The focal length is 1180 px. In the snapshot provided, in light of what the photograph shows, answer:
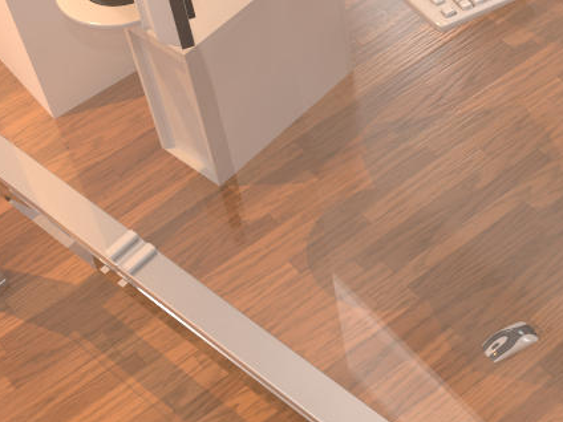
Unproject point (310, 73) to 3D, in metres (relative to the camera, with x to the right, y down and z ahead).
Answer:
(0.05, -0.22, 1.85)

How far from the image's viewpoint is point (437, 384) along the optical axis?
1471 millimetres

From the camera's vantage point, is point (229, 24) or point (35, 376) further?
point (35, 376)

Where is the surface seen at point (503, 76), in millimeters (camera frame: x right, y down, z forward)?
(340, -206, 1788)

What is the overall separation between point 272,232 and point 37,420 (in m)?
0.96

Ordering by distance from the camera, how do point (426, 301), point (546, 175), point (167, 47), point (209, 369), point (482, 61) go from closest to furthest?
1. point (426, 301)
2. point (546, 175)
3. point (482, 61)
4. point (167, 47)
5. point (209, 369)

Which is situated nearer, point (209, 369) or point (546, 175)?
point (546, 175)

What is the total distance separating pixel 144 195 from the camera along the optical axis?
1.73 m

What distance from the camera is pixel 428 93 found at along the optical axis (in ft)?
5.86

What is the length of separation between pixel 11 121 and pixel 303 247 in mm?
548

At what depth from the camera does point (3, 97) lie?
75.0 inches

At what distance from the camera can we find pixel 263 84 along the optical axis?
1.85m

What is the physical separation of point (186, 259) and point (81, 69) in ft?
1.47

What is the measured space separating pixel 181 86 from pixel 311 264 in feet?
1.38

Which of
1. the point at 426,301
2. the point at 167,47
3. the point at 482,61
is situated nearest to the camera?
the point at 426,301

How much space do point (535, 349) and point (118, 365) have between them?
118 cm

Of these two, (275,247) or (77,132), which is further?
(77,132)

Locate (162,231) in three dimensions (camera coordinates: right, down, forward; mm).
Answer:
(-169, 29, 1685)

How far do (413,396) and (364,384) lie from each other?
0.06 metres

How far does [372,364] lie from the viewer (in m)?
1.50

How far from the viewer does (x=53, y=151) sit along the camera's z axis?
1815 millimetres

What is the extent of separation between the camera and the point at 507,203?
1634mm

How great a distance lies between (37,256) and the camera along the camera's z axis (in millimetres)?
2663
